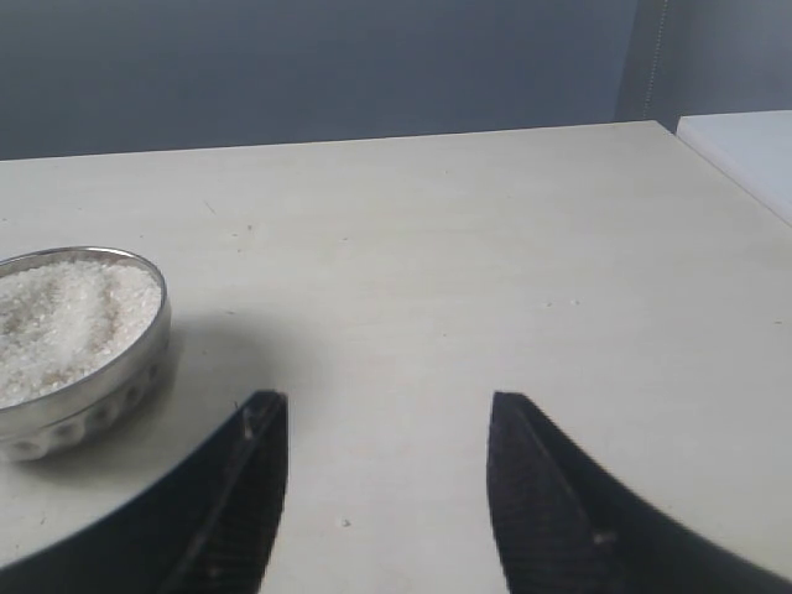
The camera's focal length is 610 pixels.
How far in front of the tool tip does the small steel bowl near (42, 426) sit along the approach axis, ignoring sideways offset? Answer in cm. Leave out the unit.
13.9

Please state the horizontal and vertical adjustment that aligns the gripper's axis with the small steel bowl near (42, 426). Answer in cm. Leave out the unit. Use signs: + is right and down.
[-15.8, 9.2]

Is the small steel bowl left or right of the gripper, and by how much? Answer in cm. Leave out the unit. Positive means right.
-15.8

